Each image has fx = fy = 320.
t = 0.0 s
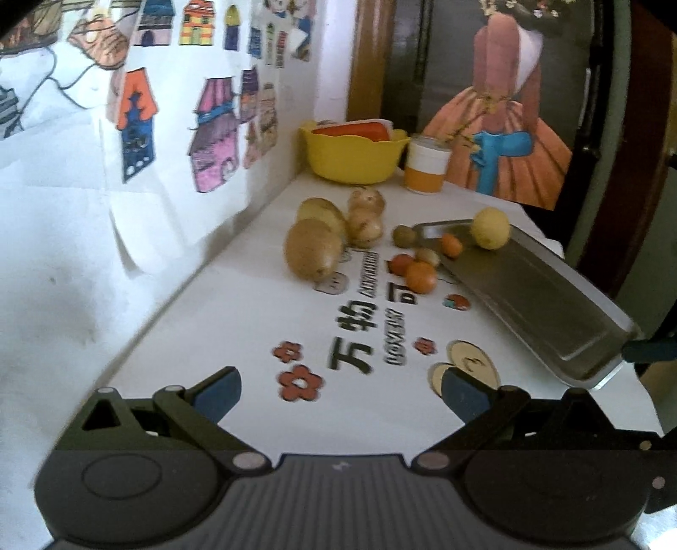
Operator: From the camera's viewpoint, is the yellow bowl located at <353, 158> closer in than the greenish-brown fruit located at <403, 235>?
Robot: no
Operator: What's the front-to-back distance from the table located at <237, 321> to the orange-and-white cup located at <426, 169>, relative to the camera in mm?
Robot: From the viewpoint, the orange-and-white cup located at <426, 169> is farther than the table located at <237, 321> by approximately 284 millimetres.
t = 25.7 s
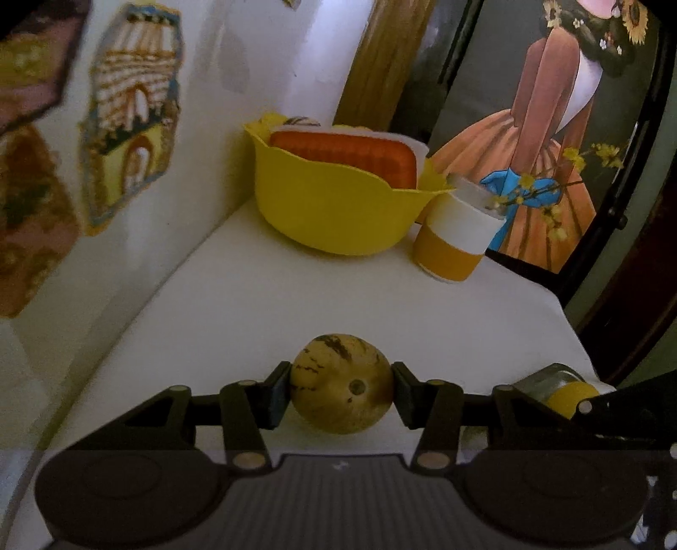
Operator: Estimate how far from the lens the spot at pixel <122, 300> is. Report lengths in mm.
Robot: From the lens, the spot at pixel <122, 300> is about 152 millimetres away.
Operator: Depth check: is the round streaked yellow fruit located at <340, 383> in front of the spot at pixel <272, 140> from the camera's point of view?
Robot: yes
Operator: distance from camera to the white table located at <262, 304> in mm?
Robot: The camera sees the white table located at <262, 304> at a depth of 226 millimetres.
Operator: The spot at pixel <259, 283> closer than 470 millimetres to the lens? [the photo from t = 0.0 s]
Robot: yes
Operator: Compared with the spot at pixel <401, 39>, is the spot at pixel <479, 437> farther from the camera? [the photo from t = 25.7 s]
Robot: no
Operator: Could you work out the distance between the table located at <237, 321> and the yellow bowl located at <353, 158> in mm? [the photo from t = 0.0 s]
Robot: In the real scene, the table located at <237, 321> and the yellow bowl located at <353, 158> are separated by 363 millimetres, point to point.
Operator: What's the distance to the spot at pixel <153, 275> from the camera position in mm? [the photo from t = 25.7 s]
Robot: The photo places the spot at pixel <153, 275> at a depth of 188 millimetres.
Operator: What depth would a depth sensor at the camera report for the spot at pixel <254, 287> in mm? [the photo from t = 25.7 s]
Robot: Measured from the camera, the spot at pixel <254, 287> is 239 millimetres away.
